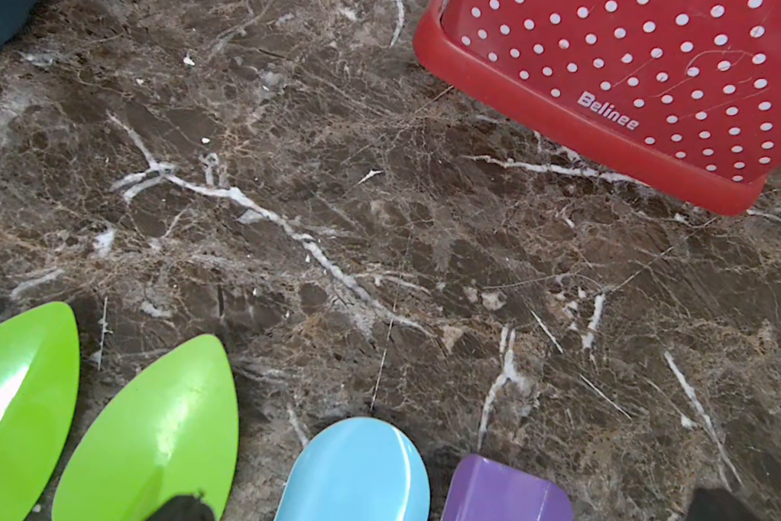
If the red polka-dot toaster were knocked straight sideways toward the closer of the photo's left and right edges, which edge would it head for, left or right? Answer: right
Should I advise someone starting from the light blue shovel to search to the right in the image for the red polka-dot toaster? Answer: yes
